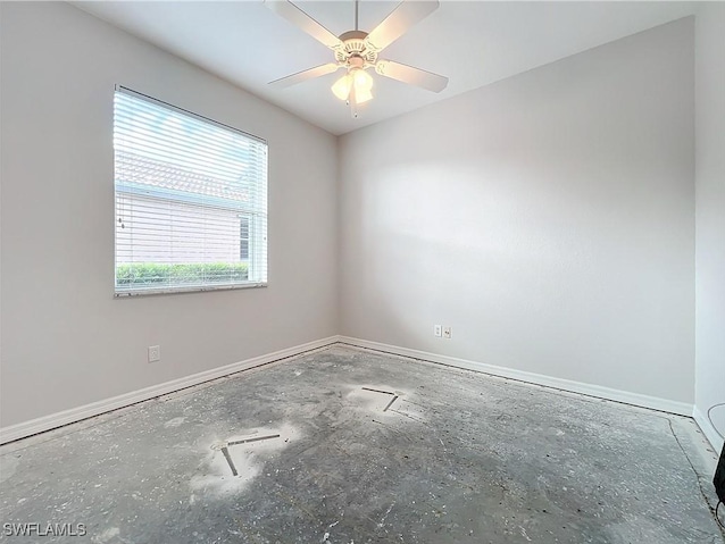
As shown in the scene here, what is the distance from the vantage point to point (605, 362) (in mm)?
2546

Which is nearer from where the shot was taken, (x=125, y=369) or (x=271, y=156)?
(x=125, y=369)

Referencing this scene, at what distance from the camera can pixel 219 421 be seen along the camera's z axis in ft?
6.95

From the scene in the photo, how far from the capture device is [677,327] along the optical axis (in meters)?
2.28

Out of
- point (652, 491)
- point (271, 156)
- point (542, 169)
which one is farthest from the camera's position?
point (271, 156)

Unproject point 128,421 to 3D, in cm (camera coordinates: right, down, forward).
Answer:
(-149, 96, 211)

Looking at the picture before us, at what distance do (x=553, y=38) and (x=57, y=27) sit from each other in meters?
3.30

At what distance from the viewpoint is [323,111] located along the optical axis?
356 centimetres

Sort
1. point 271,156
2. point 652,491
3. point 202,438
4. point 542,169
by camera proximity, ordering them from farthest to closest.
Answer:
1. point 271,156
2. point 542,169
3. point 202,438
4. point 652,491

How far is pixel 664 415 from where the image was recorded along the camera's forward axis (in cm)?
227

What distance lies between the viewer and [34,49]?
194 centimetres

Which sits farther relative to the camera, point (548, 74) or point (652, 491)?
point (548, 74)

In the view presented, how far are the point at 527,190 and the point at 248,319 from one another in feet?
9.28

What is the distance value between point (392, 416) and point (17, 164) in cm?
270

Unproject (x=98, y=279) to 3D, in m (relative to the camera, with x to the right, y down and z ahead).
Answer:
(-1.77, 0.05, 2.21)

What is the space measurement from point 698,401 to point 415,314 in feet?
7.24

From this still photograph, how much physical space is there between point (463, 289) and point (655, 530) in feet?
7.07

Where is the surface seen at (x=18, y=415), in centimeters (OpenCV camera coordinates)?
(-197, 82, 189)

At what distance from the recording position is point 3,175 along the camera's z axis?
1825 millimetres

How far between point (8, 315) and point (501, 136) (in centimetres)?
375

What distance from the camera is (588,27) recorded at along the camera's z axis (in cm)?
231

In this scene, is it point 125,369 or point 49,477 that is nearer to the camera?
point 49,477

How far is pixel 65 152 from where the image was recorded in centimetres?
205
